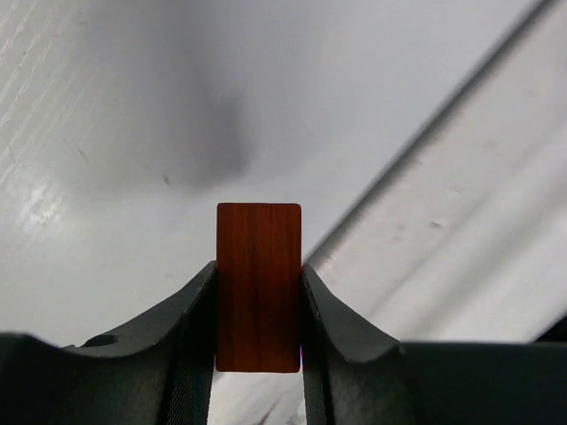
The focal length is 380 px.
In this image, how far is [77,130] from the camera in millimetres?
151

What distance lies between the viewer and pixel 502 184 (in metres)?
0.34

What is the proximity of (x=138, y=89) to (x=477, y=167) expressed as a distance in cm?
26.2

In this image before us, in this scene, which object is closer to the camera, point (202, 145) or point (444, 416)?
point (444, 416)

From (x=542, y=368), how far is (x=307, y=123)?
18.2 cm

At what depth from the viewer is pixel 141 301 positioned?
0.22m

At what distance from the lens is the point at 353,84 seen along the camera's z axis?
0.20 m

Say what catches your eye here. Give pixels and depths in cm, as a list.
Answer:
- counter (84, 133): 15.3 cm
- reddish-brown block (259, 289): 12.4 cm

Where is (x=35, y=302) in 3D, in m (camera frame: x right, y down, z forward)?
(-0.124, 0.045, 0.183)

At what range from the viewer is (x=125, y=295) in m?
0.21

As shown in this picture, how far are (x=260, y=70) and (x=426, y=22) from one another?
99 mm

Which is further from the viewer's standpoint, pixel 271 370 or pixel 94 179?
pixel 94 179

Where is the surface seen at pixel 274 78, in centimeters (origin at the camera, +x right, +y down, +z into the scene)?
(-0.4, -6.3, 18.0)

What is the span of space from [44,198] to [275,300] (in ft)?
0.37

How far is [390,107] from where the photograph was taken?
22.5 cm

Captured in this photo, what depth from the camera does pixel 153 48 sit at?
14.8 centimetres

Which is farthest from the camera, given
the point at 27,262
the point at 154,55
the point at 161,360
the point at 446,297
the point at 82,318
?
the point at 446,297

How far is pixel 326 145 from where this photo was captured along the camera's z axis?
21.8 centimetres
